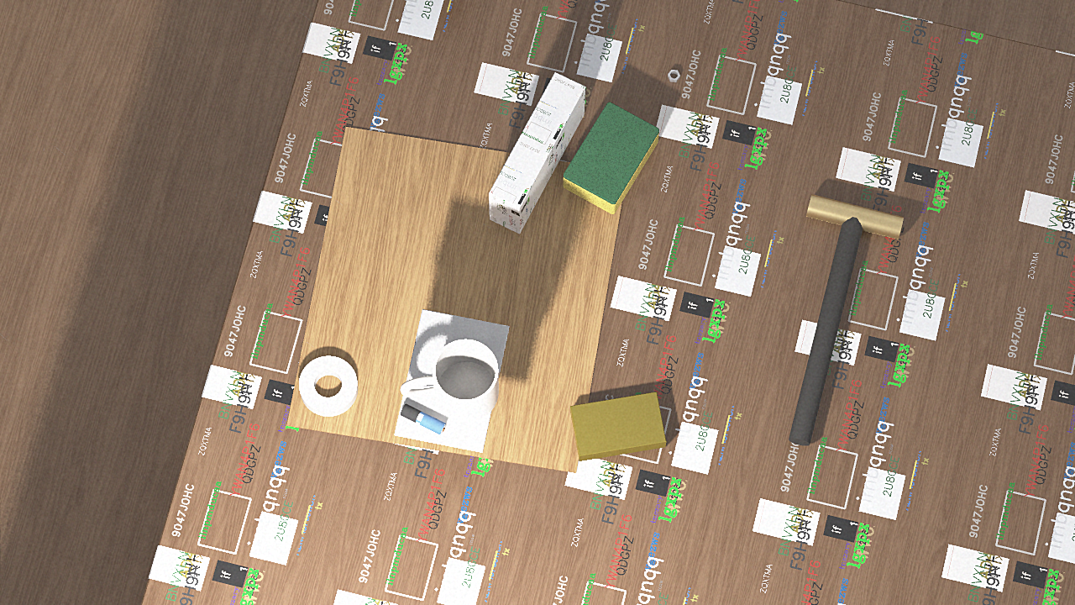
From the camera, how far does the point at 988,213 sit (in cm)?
379.2

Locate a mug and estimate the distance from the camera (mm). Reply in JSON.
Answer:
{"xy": [460, 381], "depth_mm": 3563}

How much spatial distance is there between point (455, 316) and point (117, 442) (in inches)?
36.30

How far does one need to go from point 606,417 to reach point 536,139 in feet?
1.074

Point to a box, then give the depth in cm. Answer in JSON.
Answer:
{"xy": [537, 153], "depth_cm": 370.9}

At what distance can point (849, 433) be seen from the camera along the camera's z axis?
146.09 inches

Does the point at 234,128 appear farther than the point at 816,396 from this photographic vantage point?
Yes

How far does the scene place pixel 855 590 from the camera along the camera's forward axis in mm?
3655

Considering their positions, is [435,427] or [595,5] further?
[595,5]

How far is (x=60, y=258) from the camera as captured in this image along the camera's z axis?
4440 mm

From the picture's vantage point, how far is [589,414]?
368.7 centimetres

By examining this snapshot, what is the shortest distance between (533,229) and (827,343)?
36.7cm

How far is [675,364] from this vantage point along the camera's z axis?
12.252ft

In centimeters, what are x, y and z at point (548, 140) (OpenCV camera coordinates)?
(1.3, -18.5, 371.4)

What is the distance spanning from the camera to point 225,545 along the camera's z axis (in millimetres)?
3667

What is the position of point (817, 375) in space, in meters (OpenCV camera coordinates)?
(0.320, 0.083, 3.705)

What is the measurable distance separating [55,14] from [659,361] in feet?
4.081

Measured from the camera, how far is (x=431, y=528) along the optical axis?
3675 millimetres

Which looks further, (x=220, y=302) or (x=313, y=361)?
(x=220, y=302)
